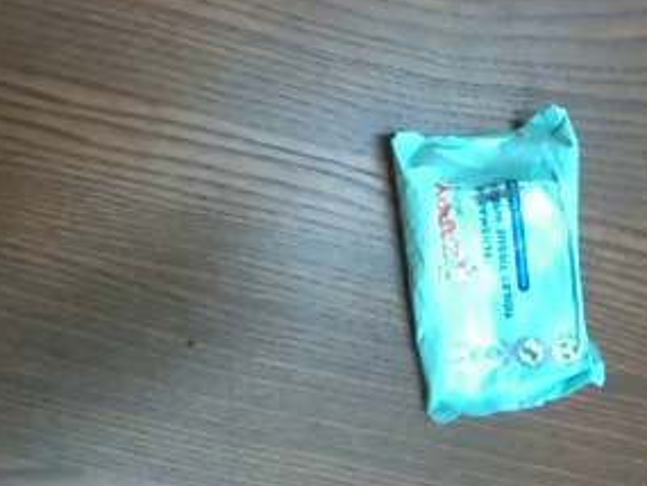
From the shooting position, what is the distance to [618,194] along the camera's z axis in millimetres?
348

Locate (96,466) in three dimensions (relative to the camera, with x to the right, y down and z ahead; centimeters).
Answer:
(-10.1, 9.9, 32.0)

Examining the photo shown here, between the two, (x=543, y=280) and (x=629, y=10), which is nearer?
(x=543, y=280)

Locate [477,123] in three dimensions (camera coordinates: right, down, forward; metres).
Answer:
(0.068, -0.053, 0.334)

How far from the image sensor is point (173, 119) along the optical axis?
31.2 cm

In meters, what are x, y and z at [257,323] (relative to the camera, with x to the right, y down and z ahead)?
(-0.030, 0.036, 0.326)

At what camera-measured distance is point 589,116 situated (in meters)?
0.342

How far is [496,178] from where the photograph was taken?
0.316 m

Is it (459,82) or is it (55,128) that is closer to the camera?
(55,128)

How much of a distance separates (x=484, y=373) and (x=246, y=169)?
136 millimetres

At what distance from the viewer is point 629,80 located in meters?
0.344

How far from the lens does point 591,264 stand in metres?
0.349

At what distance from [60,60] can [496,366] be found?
22.6 cm

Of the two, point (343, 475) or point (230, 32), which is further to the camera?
point (343, 475)

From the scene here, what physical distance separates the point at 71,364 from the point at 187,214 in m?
0.082

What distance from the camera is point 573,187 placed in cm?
32.0

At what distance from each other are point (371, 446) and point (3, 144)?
20.9 centimetres

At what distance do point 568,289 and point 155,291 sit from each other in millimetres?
176

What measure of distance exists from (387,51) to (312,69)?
3.4cm

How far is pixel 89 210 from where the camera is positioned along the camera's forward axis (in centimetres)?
31.0

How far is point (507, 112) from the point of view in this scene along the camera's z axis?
336mm
